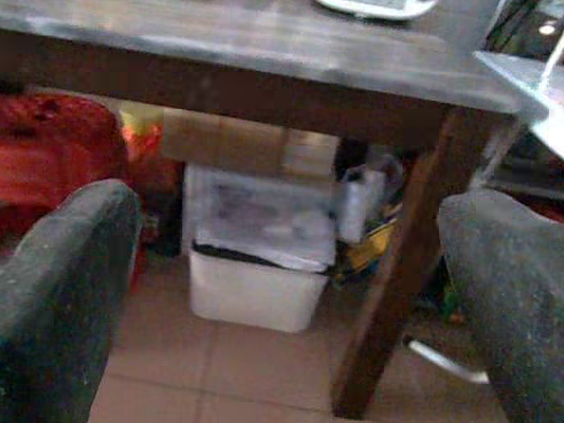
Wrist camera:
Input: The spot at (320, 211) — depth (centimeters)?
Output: 108.0 centimeters
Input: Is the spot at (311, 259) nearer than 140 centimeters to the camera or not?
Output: Yes
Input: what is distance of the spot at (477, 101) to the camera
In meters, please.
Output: 0.566 meters
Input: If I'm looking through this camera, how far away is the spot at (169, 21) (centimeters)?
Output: 61.0 centimeters
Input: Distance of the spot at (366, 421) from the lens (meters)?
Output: 0.964 meters
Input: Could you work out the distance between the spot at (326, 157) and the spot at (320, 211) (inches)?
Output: 5.8 inches
